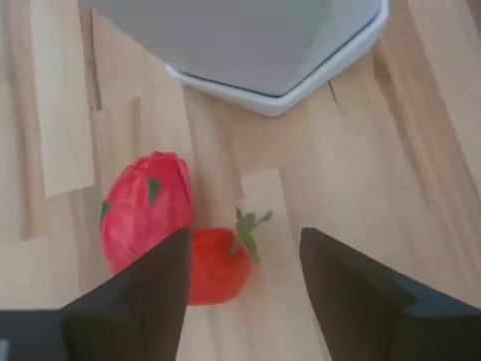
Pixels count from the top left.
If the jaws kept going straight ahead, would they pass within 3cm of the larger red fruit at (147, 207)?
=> no
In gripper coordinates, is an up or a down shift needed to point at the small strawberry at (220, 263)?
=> It's down in the gripper's frame.
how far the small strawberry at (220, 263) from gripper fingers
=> It measures 5.1cm.
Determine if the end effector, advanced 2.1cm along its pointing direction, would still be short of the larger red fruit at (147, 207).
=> yes
